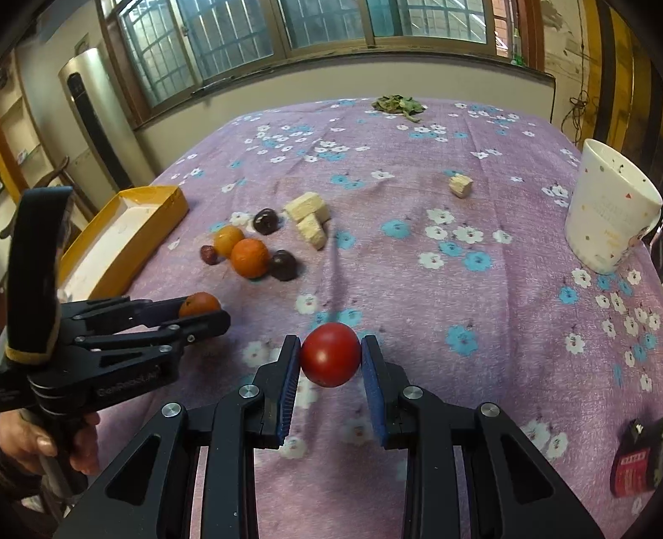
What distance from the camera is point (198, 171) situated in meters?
0.44

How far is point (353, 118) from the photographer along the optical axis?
0.46m

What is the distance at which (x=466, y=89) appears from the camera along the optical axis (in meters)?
0.86

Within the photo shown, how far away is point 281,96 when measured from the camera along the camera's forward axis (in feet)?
3.76

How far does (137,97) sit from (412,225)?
2.30 meters

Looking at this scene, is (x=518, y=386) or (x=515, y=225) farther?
(x=515, y=225)

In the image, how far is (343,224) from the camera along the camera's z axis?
244mm

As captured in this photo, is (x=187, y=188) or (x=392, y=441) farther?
(x=187, y=188)

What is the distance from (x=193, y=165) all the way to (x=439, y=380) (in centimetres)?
56.2

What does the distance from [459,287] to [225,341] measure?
0.603 ft

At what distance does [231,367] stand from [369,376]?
0.12m

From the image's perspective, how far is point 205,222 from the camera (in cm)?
30.1

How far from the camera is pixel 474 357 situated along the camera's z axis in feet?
0.47

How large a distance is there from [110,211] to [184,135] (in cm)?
147.1

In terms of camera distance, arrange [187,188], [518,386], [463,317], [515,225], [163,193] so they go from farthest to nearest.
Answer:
1. [187,188]
2. [163,193]
3. [515,225]
4. [463,317]
5. [518,386]

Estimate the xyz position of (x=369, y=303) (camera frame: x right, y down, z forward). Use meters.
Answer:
(0.028, 0.025, 0.186)

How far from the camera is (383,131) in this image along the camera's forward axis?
0.39 meters

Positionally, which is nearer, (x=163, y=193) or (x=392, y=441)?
(x=392, y=441)

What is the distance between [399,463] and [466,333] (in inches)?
3.71

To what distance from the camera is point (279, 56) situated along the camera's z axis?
1057mm

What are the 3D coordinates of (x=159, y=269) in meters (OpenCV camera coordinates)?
(-0.204, -0.002, 0.261)

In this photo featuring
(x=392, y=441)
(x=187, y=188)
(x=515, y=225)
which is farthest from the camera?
(x=187, y=188)

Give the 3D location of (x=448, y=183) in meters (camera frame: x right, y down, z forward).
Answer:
(0.133, -0.098, 0.262)
